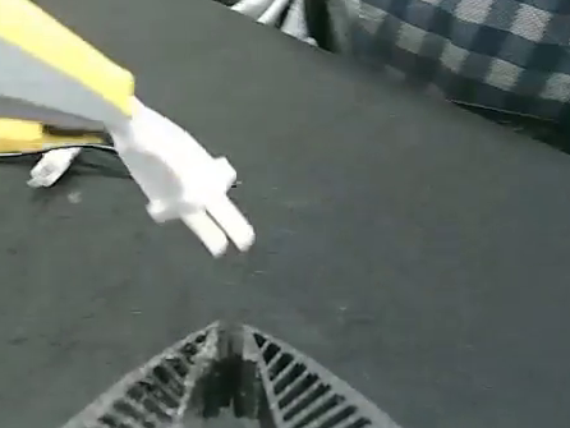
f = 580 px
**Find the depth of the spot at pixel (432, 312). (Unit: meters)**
0.309 meters

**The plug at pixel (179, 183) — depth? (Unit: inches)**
4.9 inches

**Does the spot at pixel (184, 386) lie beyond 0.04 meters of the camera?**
Yes

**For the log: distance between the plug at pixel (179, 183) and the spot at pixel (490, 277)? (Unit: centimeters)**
25.5 centimeters

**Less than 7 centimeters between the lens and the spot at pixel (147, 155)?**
No

